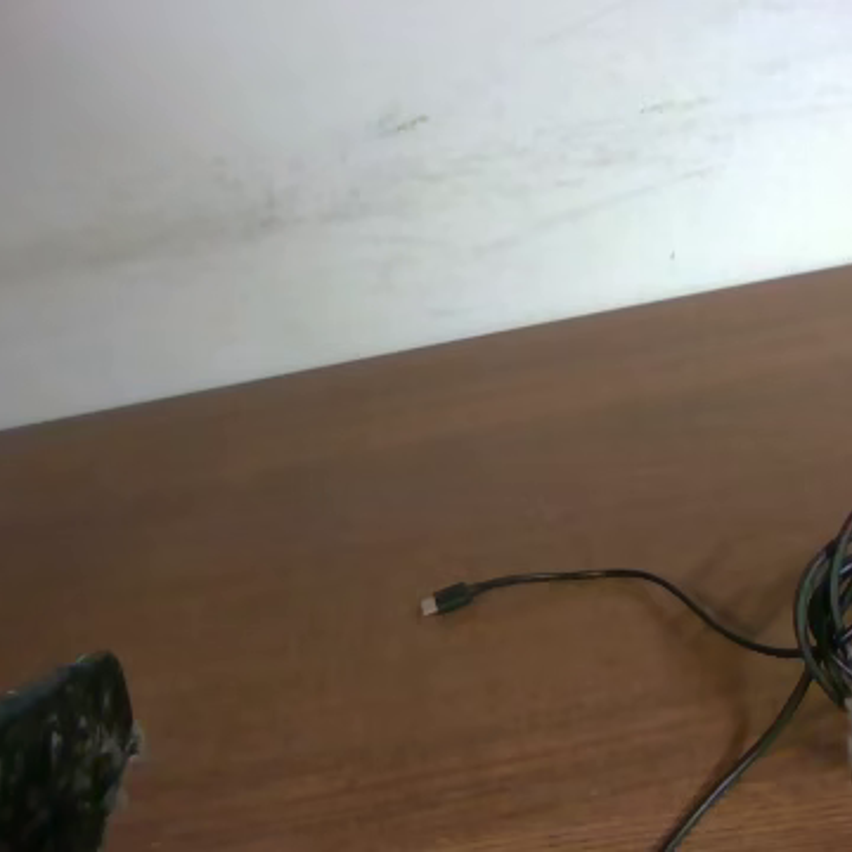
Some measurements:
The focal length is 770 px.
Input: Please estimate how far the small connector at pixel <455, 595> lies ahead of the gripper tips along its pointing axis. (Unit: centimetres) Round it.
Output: 22
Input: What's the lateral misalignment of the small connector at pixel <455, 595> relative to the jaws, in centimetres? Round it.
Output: 3 left
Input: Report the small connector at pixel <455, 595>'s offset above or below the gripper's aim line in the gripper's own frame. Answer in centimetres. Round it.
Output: 16 down
